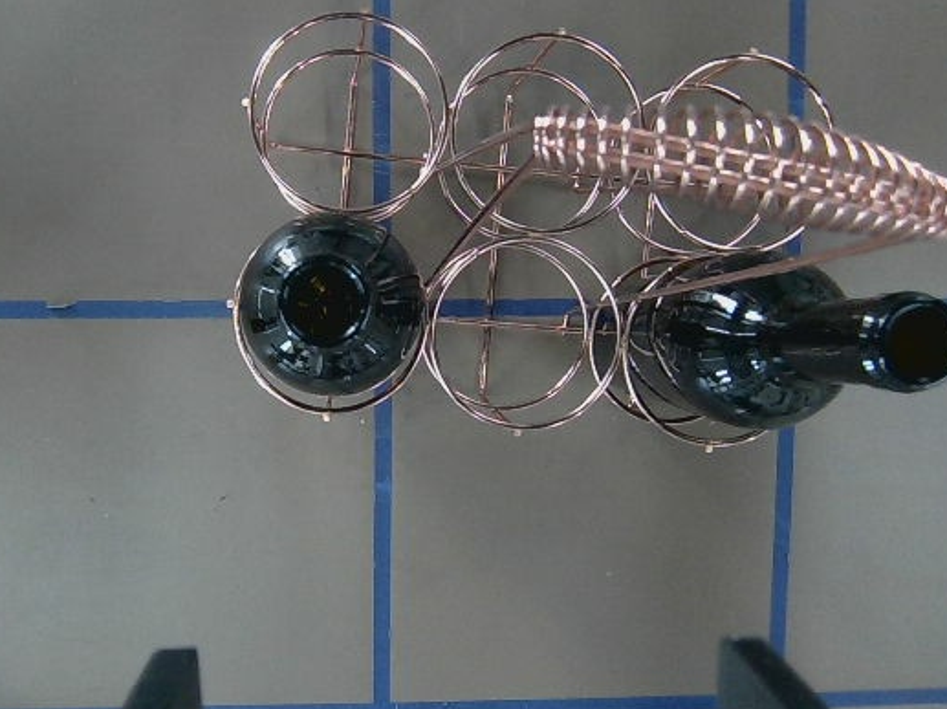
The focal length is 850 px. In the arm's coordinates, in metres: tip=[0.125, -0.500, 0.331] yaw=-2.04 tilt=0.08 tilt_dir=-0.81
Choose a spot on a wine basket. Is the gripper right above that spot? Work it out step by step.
Wine basket: pixel (489, 328)
Spot straight below the gripper: (399, 439)
Gap right in the picture ≈ 0.053 m
Gap up in the picture ≈ 0.064 m
Picture right, in the arm's axes = (cos(yaw), sin(yaw)) = (cos(-2.04), sin(-2.04)) = (-0.452, -0.892)
Picture up, in the arm's axes = (-sin(yaw), cos(yaw)) = (0.892, -0.452)
Move = gap right · picture right + gap up · picture up = 0.053 · (-0.452, -0.892) + 0.064 · (0.892, -0.452) = (0.033, -0.076) m
Goal = tip + move = (0.125, -0.500) + (0.033, -0.076) = (0.158, -0.576) m
Distance to move = √(0.033² + (-0.076)²) = 0.083 m
Lined up (within 0.02 m)? 0.083 ≥ 0.02, so no
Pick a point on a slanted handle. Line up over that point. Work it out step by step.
Slanted handle: pixel (753, 156)
Spot straight below the gripper: (399, 439)
Gap right in the picture ≈ 0.059 m
Gap up in the picture ≈ 0.095 m
Picture right, in the arm's axes = (cos(yaw), sin(yaw)) = (cos(-2.04), sin(-2.04)) = (-0.452, -0.892)
Picture up, in the arm's axes = (-sin(yaw), cos(yaw)) = (0.892, -0.452)
Move = gap right · picture right + gap up · picture up = 0.059 · (-0.452, -0.892) + 0.095 · (0.892, -0.452) = (0.058, -0.096) m
Goal = tip + move = (0.125, -0.500) + (0.058, -0.096) = (0.183, -0.596) m
Distance to move = √(0.058² + (-0.096)²) = 0.112 m
Lined up before the move (within 0.02 m)? 0.112 ≥ 0.02, so no
